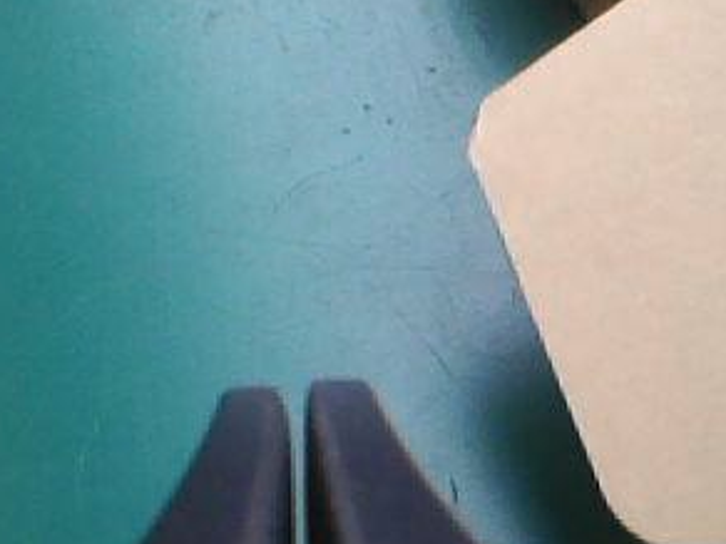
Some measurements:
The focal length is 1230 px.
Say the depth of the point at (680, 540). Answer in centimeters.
29.9
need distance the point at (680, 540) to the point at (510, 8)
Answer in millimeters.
233
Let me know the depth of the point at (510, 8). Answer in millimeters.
466
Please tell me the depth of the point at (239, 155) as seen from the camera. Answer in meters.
0.438
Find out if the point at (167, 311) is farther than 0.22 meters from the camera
Yes
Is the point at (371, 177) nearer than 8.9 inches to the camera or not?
No
